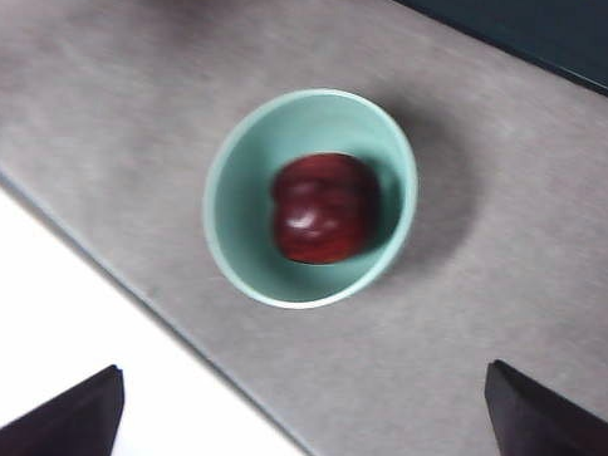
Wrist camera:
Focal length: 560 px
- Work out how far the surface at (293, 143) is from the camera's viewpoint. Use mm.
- about 343 mm
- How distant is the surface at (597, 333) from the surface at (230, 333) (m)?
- about 0.210 m
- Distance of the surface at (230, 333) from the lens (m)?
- about 0.363 m
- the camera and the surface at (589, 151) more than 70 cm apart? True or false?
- false
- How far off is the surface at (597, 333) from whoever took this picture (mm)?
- about 282 mm
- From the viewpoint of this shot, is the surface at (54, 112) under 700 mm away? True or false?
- true
